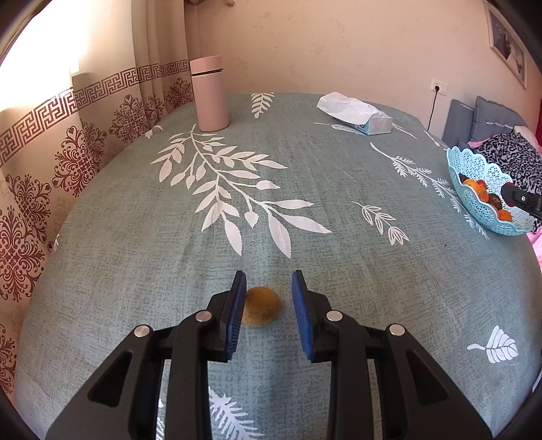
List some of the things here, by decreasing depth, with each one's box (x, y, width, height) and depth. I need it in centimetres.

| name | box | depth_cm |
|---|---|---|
| tissue box | [343, 110, 49, 25] | 36.2 |
| pink tumbler | [190, 56, 39, 76] | 32.7 |
| brown round fruit | [242, 286, 40, 41] | 12.2 |

